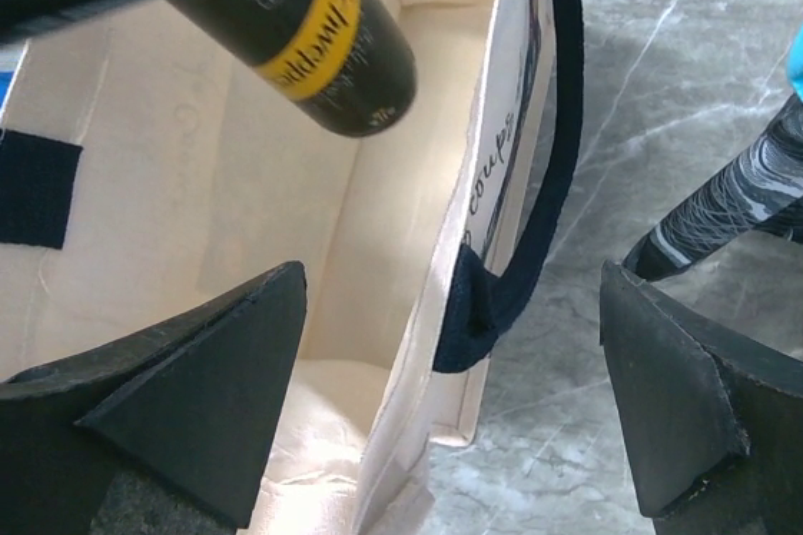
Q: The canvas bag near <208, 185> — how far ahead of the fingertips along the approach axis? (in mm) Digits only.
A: 106
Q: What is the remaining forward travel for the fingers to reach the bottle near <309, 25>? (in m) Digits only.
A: 0.078
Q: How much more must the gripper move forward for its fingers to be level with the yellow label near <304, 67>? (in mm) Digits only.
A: 79
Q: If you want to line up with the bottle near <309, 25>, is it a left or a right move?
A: left
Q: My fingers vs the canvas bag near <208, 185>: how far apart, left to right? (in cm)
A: 12.6 left
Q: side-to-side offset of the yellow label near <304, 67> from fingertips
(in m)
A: 0.052 left
